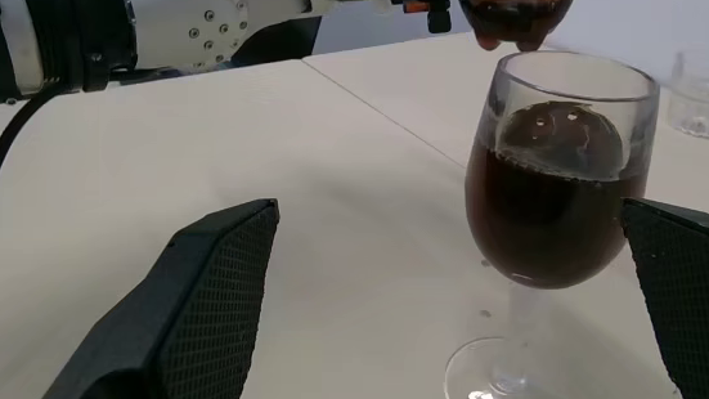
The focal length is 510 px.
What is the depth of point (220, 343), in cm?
7.3
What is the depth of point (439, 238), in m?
0.39
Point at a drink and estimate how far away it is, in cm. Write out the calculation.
Position in the image: (523, 14)
Edges: (466, 17), (562, 17)
Apparent size = 562 − 466 = 96 px
True size ≈ 5.6 cm
Depth = focal length × true size ÷ apparent size = 510 × 5.6 ÷ 96 = 29.8 cm
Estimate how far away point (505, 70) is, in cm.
21.0
